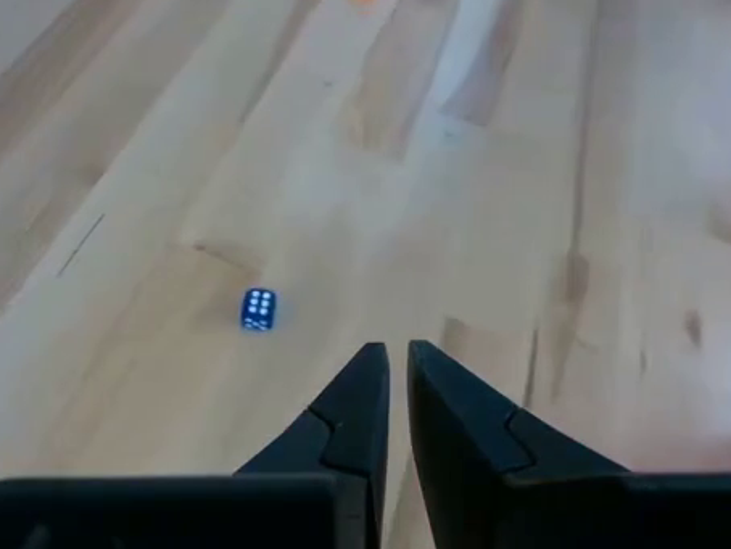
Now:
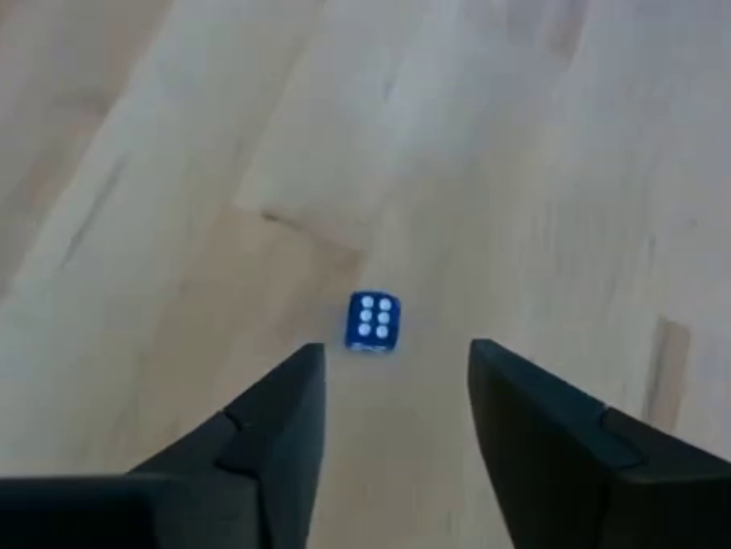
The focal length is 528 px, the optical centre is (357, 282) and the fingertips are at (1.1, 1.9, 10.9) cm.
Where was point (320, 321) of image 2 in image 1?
[227, 310]
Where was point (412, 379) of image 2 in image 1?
[284, 346]
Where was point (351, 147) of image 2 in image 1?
[255, 208]
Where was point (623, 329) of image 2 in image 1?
[422, 321]
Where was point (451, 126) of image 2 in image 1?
[322, 199]
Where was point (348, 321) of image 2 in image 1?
[243, 307]
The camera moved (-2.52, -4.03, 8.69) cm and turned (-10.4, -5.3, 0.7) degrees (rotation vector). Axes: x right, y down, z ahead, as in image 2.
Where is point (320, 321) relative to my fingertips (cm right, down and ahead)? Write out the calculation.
In image 1: (227, 310)
Lens distortion: small
With the camera's turn undone = (227, 310) rotated by (10.4, 5.3, -0.7) degrees = (277, 215)
Shift in y = 215 - 321 = -106 px
Pixels from centre = 215 - 282 = -67 px
Depth = (focal length · move down - pixels from centre · move ahead) / shift = (528 · (-4.03) - (-67) · 8.69) / (-106) = (-2127.84 - (-582.23)) / (-106) = -1545.61 / (-106) = 14.6 cm
Right of the camera = (x - centre x) · depth / focal length = (320 - 357) · 14.6 / 528 = -1.0 cm
Down from the camera = (y - centre y) · depth / focal length = (321 - 282) · 14.6 / 528 = 1.1 cm
Offset = (right, down, depth) - fingertips = (-1.0, 1.1, 14.6) - (1.1, 1.9, 10.9) = (-2.1, -0.8, 3.7) cm
Would closing now pinch that exact spot? no
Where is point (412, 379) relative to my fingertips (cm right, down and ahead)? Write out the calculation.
In image 1: (284, 346)
Lens distortion: small
With the camera's turn undone = (284, 346) rotated by (10.4, 5.3, -0.7) degrees = (334, 250)
Shift in y = 250 - 379 = -129 px
Pixels from centre = 250 - 282 = -32 px
Depth = (focal length · move down - pixels from centre · move ahead) / shift = (528 · (-4.03) - (-32) · 8.69) / (-129) = (-2127.84 - (-278.08)) / (-129) = -1849.76 / (-129) = 14.3 cm
Right of the camera = (x - centre x) · depth / focal length = (412 - 357) · 14.3 / 528 = 1.5 cm
Down from the camera = (y - centre y) · depth / focal length = (379 - 282) · 14.3 / 528 = 2.6 cm
Offset = (right, down, depth) - fingertips = (1.5, 2.6, 14.3) - (1.1, 1.9, 10.9) = (0.4, 0.7, 3.4) cm
Would closing now pinch that exact spot? no
